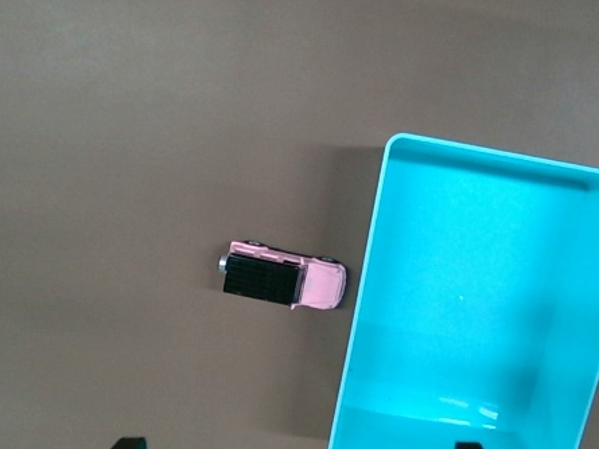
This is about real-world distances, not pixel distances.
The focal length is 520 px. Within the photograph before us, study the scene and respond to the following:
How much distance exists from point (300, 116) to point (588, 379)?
0.36m

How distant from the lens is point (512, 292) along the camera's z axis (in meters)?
0.53

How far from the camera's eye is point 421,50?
501 mm

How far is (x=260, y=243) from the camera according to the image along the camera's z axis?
53.7cm

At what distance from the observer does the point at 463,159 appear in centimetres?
48.1

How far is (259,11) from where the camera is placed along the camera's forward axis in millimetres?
506

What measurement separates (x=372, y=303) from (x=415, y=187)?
0.419 feet

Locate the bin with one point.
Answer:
(361,328)

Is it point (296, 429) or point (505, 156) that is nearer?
point (505, 156)

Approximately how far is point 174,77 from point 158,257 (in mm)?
179

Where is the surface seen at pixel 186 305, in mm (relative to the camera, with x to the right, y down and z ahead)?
(-118, 86, 552)

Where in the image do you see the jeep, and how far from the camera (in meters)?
(283, 278), 0.510 meters

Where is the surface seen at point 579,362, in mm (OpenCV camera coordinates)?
(255, 125, 447)

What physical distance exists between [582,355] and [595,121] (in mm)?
229

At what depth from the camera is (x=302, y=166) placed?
0.52 meters

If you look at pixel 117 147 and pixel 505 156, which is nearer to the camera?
pixel 505 156

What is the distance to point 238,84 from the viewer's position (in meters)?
0.52

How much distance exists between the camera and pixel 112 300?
21.97 inches
